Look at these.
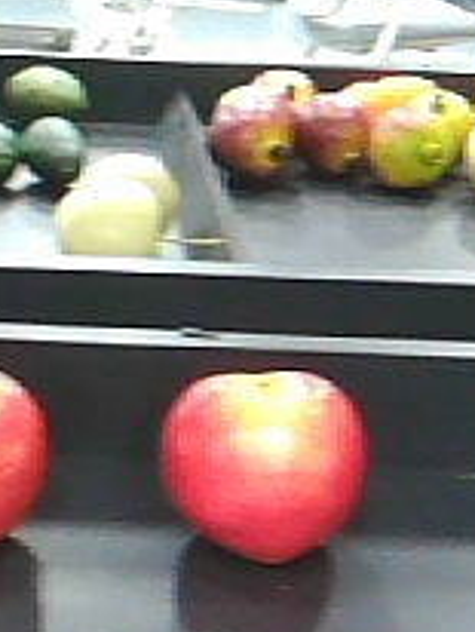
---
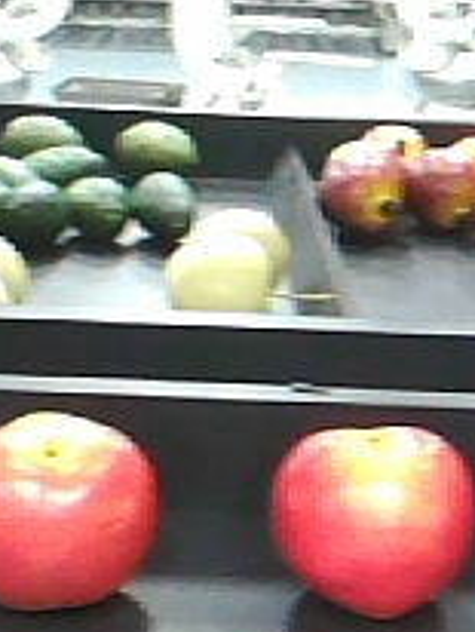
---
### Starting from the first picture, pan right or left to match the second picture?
left

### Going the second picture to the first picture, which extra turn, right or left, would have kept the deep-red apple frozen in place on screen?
left

